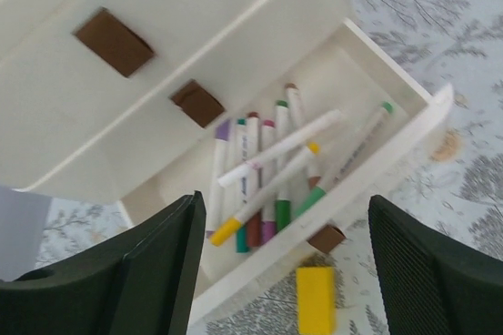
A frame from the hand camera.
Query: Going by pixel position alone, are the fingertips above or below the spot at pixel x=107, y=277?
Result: Above.
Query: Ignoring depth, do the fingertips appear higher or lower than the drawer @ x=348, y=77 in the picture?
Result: Lower.
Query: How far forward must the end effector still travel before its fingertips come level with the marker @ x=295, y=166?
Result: 12.5 cm.
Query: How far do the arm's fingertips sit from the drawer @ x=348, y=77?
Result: 23.5 cm.
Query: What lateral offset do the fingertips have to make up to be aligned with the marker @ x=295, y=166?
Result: Right by 0.6 cm.
